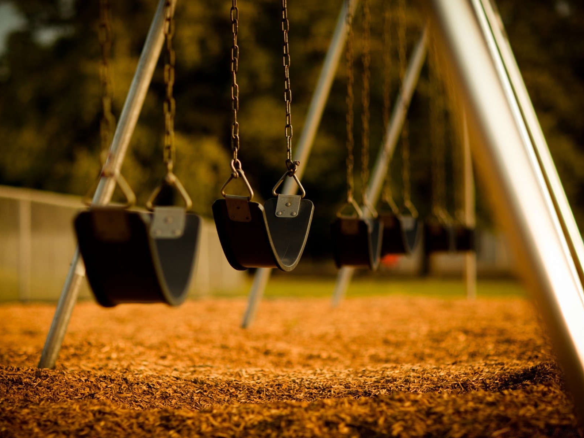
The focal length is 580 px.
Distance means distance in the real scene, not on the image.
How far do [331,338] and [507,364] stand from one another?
7.57 ft

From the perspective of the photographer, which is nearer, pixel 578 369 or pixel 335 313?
pixel 578 369

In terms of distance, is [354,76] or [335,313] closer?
[335,313]

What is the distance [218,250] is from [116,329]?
26.9 feet

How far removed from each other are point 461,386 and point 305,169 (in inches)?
529

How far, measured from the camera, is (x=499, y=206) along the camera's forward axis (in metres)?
2.25

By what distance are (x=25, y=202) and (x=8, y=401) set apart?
7722mm

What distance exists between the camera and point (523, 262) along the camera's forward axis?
2207 millimetres

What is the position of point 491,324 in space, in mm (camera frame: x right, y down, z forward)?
(2141, 1133, 6278)

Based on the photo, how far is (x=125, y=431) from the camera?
2.46 meters

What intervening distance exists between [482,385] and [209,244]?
37.9 ft

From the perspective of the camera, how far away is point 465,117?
227 centimetres

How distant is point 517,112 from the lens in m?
3.83

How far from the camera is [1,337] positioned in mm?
5595

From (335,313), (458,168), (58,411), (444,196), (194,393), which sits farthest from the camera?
(444,196)

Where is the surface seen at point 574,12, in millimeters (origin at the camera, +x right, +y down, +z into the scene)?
(9095, -6641, 18937)

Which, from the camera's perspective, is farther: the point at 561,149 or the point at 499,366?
the point at 561,149

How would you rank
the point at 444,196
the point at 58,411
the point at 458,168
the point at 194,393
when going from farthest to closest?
the point at 444,196
the point at 458,168
the point at 194,393
the point at 58,411

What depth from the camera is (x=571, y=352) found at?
2.16 meters

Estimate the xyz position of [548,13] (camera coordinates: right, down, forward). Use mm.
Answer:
(7938, -6380, 18206)

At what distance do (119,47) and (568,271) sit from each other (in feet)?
46.7

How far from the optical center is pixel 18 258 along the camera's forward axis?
9599 mm

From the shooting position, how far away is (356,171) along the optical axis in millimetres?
16218
